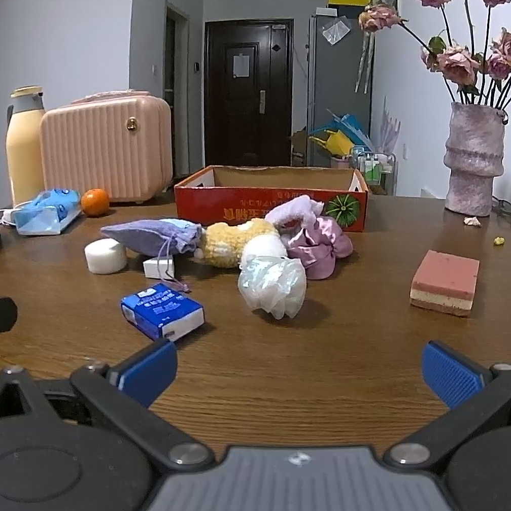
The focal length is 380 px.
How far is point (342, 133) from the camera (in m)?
2.82
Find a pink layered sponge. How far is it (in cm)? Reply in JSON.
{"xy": [445, 282], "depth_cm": 38.8}
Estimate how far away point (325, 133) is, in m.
2.98
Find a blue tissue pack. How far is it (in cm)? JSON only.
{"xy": [162, 309], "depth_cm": 33.4}
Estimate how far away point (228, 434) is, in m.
0.24
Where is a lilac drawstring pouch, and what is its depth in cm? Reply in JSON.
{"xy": [148, 236], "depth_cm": 43.8}
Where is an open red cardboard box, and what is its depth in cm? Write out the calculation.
Position in the image: (209, 200)
Endpoints: (174, 195), (369, 200)
Size in the image = sqrt((369 - 174)^2 + (200 - 195)^2) = 195 px
True size: about 32.8 cm
Depth = focal length * true size / size in the image = 380 * 32.8 / 195 = 63.9 cm
